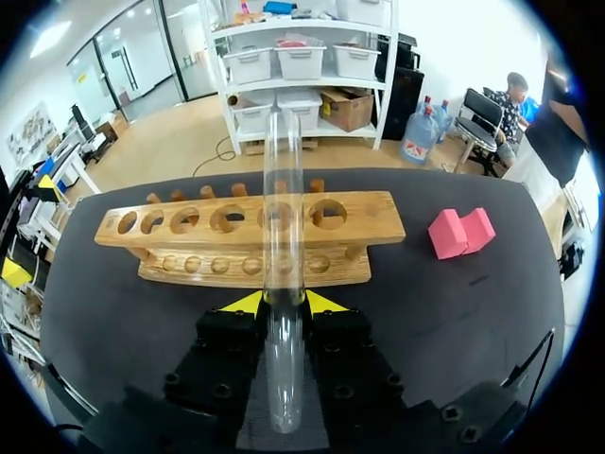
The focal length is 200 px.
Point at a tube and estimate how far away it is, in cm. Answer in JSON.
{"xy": [282, 212], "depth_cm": 9.7}
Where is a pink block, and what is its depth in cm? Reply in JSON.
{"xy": [446, 231], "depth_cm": 16.0}
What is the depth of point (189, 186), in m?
0.25
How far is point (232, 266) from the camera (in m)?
0.17
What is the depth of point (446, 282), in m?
0.16
